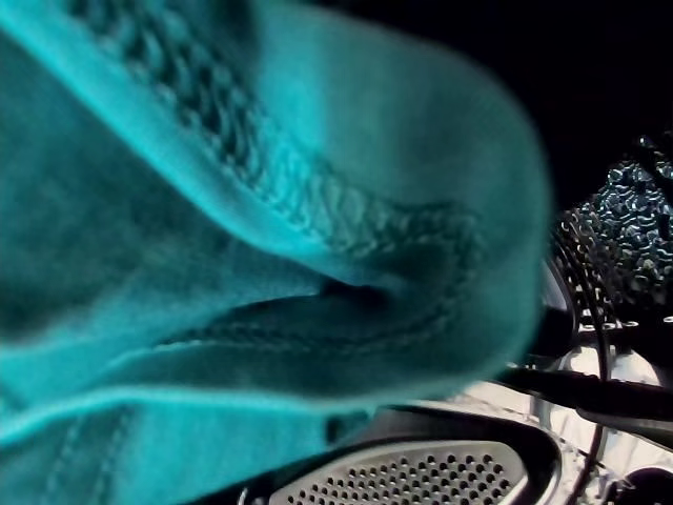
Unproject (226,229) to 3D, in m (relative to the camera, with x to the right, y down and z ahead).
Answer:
(-0.022, -0.008, 0.062)

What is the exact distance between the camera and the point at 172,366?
0.064m

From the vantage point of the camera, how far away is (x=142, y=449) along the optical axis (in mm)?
76

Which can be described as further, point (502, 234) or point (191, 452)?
point (191, 452)

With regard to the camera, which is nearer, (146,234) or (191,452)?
(146,234)

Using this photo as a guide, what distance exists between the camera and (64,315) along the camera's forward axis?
6.0cm

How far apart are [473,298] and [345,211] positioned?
3.1 cm

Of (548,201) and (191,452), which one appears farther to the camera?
(191,452)

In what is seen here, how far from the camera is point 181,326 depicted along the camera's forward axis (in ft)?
0.220

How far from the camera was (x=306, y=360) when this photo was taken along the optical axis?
6.5 cm

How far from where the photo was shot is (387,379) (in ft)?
0.209

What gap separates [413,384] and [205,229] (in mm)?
50

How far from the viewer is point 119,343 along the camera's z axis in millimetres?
65

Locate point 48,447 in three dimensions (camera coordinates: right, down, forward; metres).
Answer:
(-0.061, 0.037, 0.068)

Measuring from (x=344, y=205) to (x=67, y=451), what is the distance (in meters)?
0.079

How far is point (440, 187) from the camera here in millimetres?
59

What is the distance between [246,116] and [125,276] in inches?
1.48

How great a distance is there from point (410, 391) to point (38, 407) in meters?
0.073

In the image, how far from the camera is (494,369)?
0.218 feet

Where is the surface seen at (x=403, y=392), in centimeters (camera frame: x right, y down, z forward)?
(1.2, 2.3, 6.3)
